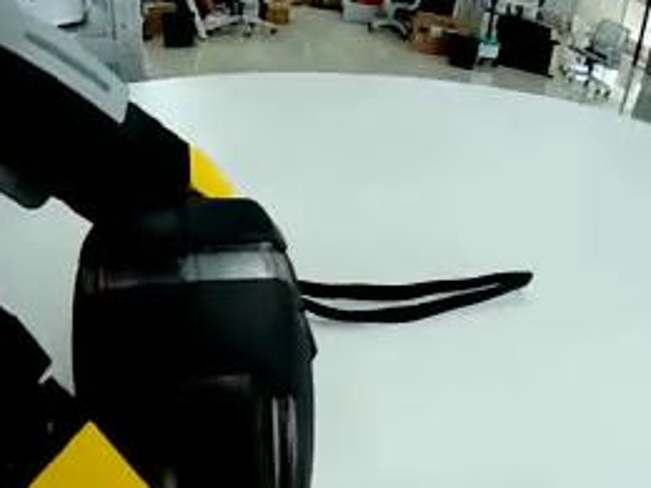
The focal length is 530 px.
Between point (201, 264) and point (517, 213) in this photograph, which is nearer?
point (201, 264)

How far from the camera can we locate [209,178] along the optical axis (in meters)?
0.142

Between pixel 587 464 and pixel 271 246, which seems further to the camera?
pixel 587 464

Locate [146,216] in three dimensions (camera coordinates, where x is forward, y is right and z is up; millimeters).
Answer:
(98, -34, 6)

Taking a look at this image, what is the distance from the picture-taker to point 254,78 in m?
0.494

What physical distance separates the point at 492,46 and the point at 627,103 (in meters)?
1.534

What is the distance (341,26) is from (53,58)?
530.4 cm

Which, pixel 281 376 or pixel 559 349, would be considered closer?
pixel 281 376

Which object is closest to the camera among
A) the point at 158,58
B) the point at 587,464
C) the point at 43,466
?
the point at 43,466

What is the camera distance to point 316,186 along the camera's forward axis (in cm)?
30.6

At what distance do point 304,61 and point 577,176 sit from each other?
3400 millimetres

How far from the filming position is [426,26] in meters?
4.285

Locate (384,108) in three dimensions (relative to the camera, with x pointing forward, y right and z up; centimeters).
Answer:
(45.4, 5.3, 12.0)

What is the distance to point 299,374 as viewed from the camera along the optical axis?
8.7cm

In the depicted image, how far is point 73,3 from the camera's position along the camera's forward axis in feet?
3.196

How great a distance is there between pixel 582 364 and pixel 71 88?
21.5 cm

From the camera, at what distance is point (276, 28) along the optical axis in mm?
4489

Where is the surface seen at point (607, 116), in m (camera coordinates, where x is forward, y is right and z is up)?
(0.672, 0.400, 0.208)

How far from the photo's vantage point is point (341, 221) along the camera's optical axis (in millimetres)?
274

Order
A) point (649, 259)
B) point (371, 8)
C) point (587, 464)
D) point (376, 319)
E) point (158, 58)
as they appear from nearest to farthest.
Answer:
point (587, 464) < point (376, 319) < point (649, 259) < point (158, 58) < point (371, 8)

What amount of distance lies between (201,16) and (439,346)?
168.48 inches

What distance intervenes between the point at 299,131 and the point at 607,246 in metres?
0.222

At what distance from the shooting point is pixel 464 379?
0.627 feet
